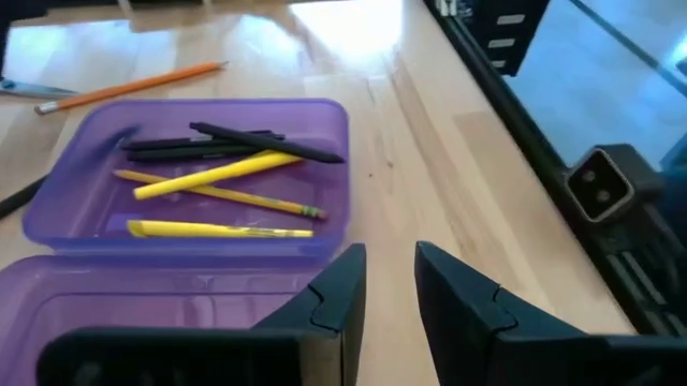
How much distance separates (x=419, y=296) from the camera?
9.6 centimetres

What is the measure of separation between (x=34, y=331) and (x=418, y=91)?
374mm

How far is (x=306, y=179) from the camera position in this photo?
0.30 meters

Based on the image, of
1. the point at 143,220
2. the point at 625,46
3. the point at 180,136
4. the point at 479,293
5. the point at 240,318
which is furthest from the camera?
the point at 625,46

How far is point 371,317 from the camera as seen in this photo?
9.08 inches

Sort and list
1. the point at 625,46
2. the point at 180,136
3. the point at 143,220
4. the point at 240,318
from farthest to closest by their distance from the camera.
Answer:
1. the point at 625,46
2. the point at 180,136
3. the point at 143,220
4. the point at 240,318

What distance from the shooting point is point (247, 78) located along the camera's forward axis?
15.12 inches

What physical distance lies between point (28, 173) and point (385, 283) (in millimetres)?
323

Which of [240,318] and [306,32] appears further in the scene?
[306,32]

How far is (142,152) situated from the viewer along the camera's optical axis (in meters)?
0.30

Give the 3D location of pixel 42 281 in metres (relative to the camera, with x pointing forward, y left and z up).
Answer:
(0.231, 0.205, -0.057)

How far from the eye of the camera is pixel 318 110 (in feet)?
1.04

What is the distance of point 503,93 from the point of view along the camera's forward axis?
1.211ft

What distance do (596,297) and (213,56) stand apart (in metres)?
0.44

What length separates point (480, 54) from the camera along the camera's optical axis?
412 millimetres

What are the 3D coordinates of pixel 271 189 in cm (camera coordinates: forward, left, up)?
(29.3, 6.4, 0.6)

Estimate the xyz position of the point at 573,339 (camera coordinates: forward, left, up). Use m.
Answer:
(0.038, -0.025, -0.016)

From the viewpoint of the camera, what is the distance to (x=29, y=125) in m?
0.34

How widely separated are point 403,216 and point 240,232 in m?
0.13

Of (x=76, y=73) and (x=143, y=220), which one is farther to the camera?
(x=76, y=73)

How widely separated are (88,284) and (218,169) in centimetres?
12.0

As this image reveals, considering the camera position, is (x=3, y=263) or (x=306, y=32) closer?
(x=3, y=263)
